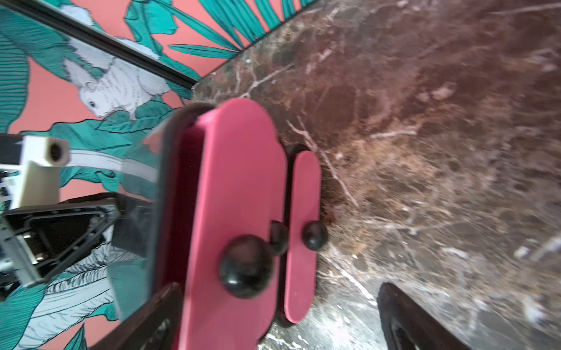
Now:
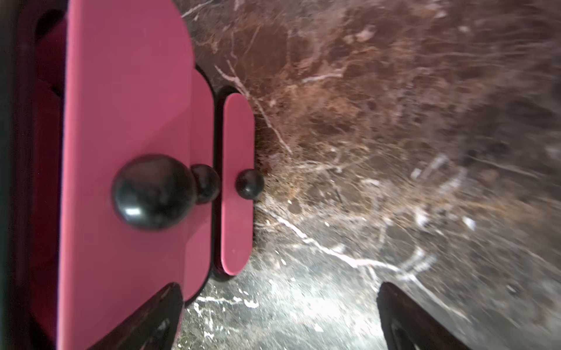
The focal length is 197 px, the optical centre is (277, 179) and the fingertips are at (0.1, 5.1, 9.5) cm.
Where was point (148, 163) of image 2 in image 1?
[243, 245]
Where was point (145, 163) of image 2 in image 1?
[241, 245]
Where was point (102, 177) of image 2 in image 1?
[212, 252]
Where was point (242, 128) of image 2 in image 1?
[310, 181]
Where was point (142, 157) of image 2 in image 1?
[238, 238]
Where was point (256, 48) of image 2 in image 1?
[325, 106]
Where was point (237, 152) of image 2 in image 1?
[304, 204]
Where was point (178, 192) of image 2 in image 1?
[263, 267]
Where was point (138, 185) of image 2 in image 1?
[235, 264]
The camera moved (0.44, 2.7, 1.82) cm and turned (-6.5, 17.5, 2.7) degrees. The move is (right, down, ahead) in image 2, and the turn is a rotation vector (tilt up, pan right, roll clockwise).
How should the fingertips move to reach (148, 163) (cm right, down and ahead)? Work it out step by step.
In image 1: (243, 245)
Lens distortion: small, but non-square pixels can throw off triangulation
Depth ≈ 8.4 cm
Right of the camera = (x - centre x) · depth / focal length = (148 - 277) · 8.4 / 197 = -5.5 cm
Down from the camera = (y - centre y) · depth / focal length = (163 - 179) · 8.4 / 197 = -0.7 cm
Offset = (right, down, depth) - fingertips = (-5.5, -0.7, 8.4) - (0.1, 5.1, 9.5) = (-5.6, -5.8, -1.1) cm
Would closing now pinch that exact spot? no
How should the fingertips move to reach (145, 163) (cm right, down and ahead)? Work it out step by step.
In image 1: (241, 245)
Lens distortion: small, but non-square pixels can throw off triangulation
Depth ≈ 8.3 cm
Right of the camera = (x - centre x) · depth / focal length = (145 - 277) · 8.3 / 197 = -5.6 cm
Down from the camera = (y - centre y) · depth / focal length = (163 - 179) · 8.3 / 197 = -0.7 cm
Offset = (right, down, depth) - fingertips = (-5.6, -0.7, 8.3) - (0.1, 5.1, 9.5) = (-5.7, -5.8, -1.2) cm
Would closing now pinch that exact spot? no
